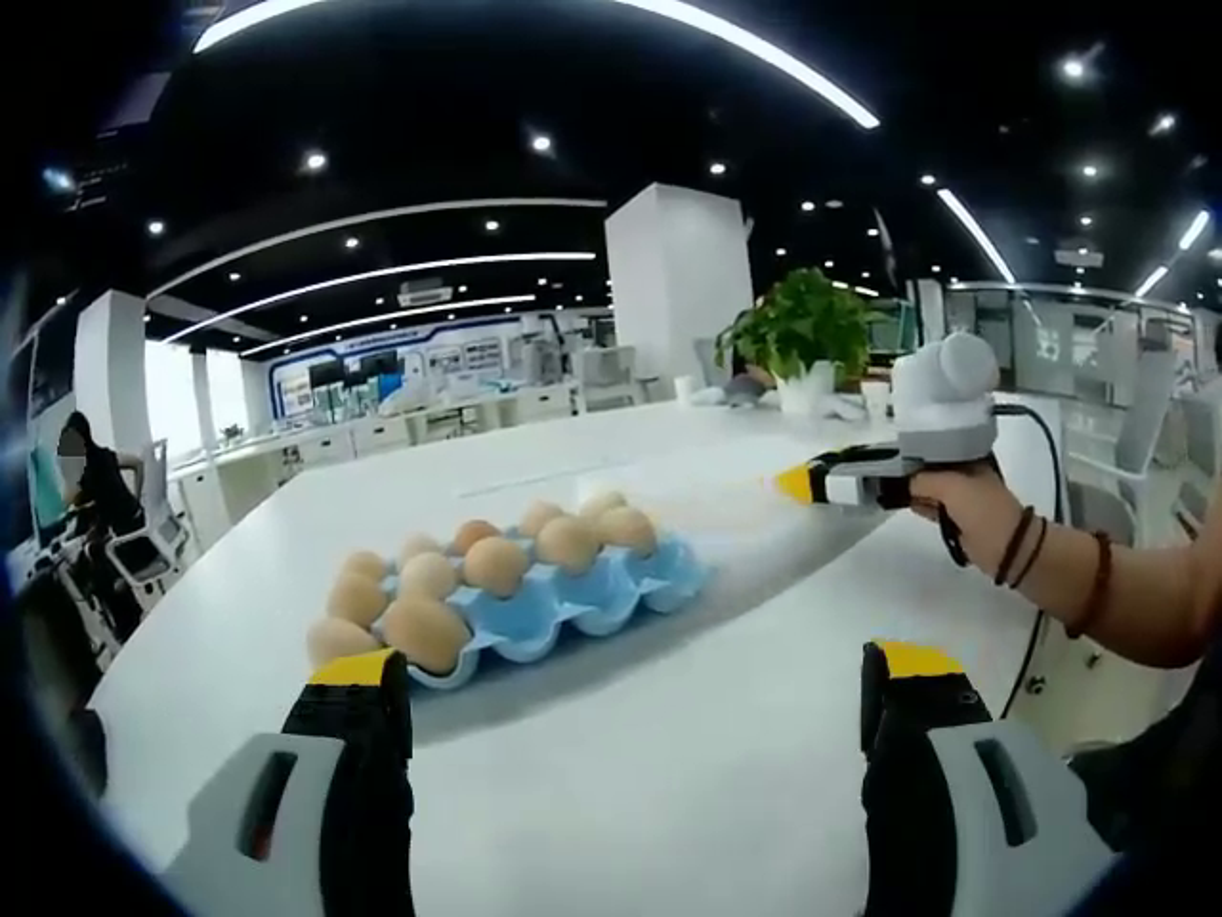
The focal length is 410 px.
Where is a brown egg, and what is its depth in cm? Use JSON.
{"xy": [566, 543], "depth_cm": 24.5}
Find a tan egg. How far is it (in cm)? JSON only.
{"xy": [493, 568], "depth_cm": 22.3}
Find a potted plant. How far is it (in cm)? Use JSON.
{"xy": [804, 335], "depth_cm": 76.0}
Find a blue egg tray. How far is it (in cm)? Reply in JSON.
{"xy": [524, 629], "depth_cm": 20.8}
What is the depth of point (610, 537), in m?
0.27
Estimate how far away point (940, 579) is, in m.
0.22
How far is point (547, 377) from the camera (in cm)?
366.3
